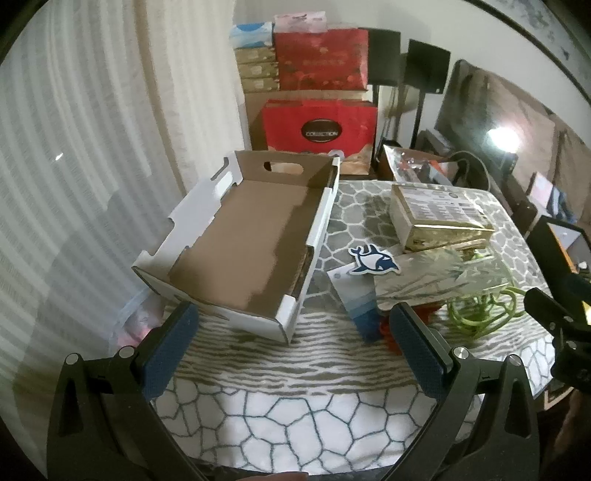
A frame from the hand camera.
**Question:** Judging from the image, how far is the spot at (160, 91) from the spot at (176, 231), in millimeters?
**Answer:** ~217 millimeters

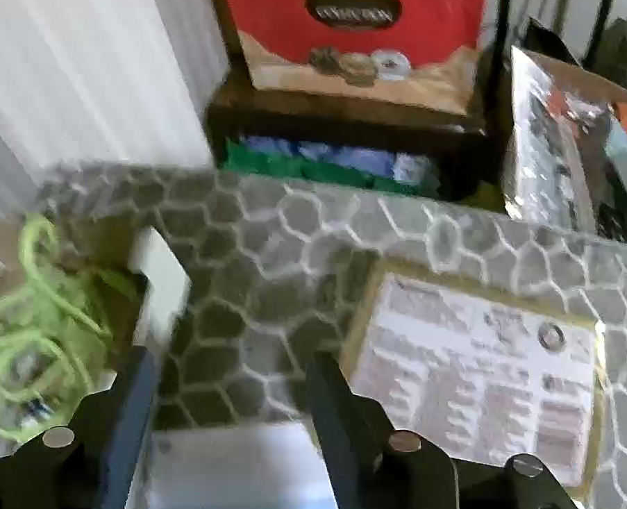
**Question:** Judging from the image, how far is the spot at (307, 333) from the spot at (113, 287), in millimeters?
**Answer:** ~130 millimeters

